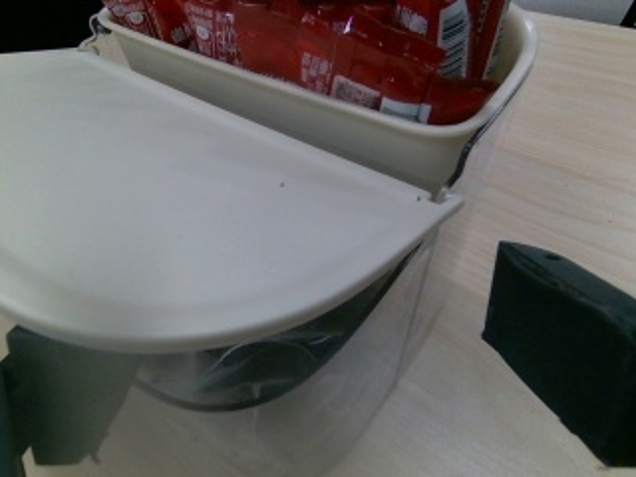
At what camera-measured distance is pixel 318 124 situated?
0.112m

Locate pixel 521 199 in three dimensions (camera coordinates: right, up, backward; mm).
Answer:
(121, 23, -269)

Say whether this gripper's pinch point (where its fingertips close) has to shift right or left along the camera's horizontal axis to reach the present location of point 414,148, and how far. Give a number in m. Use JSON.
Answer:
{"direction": "right", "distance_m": 0.024}

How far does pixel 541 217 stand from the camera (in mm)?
259

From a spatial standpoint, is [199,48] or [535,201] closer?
[199,48]

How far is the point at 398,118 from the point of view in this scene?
0.356 feet

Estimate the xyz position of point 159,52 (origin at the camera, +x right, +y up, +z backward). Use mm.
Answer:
(-55, 65, -145)

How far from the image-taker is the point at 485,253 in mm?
246

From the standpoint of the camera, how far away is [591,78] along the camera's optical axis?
341 millimetres

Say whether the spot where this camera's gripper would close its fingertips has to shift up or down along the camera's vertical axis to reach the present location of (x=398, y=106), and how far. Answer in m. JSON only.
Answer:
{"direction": "up", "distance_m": 0.039}

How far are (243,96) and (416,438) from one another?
155 millimetres

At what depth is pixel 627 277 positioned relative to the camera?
0.759 feet

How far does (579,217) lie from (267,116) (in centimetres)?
21.2

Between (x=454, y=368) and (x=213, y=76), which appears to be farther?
(x=454, y=368)

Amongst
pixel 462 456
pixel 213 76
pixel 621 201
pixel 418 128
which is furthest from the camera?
pixel 621 201

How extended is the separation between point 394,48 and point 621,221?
211mm

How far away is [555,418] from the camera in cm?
19.0

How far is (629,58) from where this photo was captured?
35.3 centimetres

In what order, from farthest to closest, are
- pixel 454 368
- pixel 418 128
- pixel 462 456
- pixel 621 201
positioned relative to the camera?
pixel 621 201, pixel 454 368, pixel 462 456, pixel 418 128

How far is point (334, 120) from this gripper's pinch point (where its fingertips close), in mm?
39

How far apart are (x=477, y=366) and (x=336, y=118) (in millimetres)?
145

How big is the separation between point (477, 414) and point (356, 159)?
0.142m

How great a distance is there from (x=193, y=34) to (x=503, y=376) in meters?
0.192

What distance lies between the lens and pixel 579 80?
0.341 m

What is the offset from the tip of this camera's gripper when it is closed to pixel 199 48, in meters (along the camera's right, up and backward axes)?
(-0.039, 0.071, -0.030)

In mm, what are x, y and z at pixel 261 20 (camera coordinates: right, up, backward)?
(-16, 62, -121)

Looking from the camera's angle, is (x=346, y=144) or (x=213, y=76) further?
(x=213, y=76)
